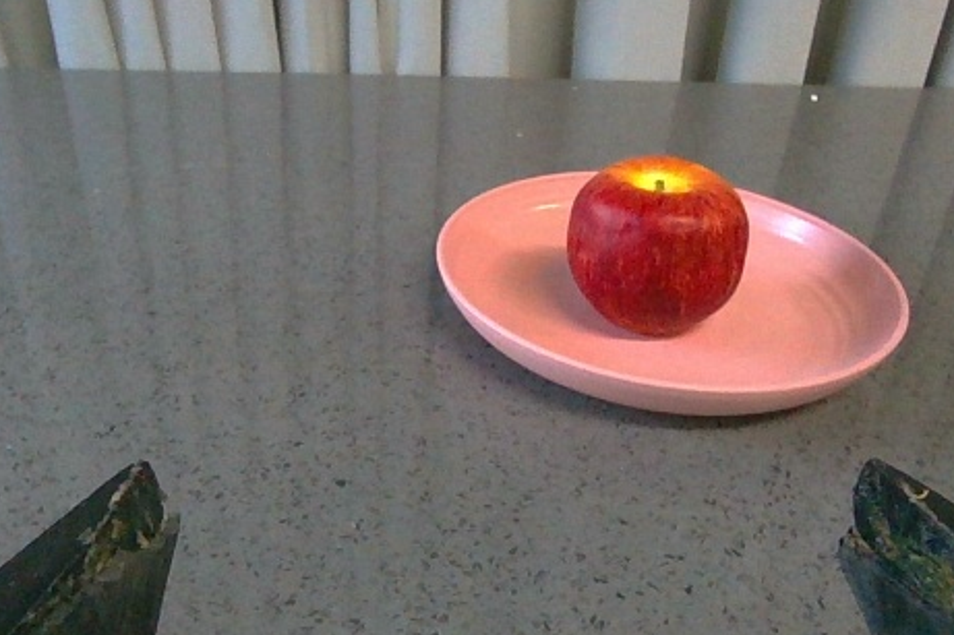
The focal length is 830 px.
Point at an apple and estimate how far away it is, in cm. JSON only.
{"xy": [657, 224], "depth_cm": 30.8}
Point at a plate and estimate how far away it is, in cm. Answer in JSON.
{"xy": [814, 317], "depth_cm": 35.5}
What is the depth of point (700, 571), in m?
0.24
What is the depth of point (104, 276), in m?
0.40
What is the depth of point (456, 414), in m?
0.30
